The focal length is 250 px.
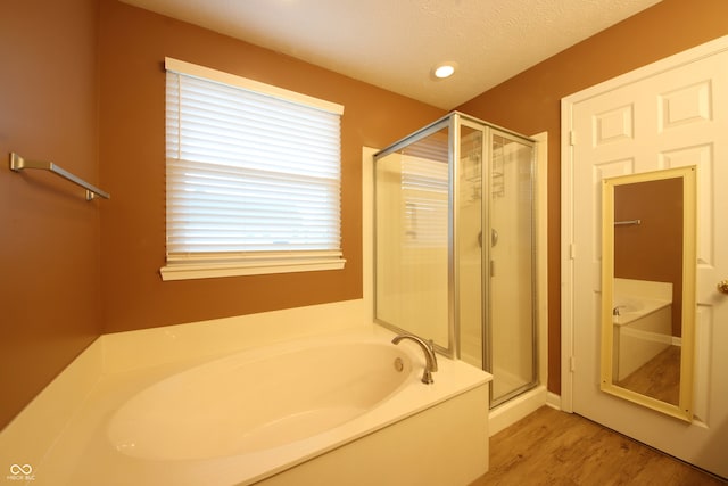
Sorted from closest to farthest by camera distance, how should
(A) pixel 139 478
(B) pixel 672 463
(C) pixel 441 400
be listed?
(A) pixel 139 478 < (C) pixel 441 400 < (B) pixel 672 463

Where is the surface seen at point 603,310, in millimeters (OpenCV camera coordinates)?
(1436, 403, 1506)

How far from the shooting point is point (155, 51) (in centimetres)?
134

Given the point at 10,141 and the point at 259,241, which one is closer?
the point at 10,141

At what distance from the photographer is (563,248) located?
168cm

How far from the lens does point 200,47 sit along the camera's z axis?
1.44m

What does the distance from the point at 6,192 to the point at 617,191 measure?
102 inches

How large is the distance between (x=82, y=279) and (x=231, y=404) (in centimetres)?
89

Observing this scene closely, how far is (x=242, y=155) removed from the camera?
1517 millimetres

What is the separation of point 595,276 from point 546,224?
423 mm

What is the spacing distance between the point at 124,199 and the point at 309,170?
3.29 ft

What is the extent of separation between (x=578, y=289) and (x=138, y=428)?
7.84ft

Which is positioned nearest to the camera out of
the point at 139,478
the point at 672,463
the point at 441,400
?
the point at 139,478

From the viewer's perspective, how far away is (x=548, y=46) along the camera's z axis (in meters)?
1.63

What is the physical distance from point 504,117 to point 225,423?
2.76 m

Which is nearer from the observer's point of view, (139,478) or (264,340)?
(139,478)

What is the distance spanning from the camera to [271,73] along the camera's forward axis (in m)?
1.63

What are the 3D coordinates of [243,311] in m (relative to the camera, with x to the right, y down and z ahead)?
(-0.74, 0.42, 1.55)

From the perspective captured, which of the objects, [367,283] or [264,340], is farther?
[367,283]

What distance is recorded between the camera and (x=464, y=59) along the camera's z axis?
1.74 metres

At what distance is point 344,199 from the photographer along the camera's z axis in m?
1.88

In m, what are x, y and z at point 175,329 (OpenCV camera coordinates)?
(-1.04, 0.48, 1.38)

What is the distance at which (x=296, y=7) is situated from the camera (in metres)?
1.32
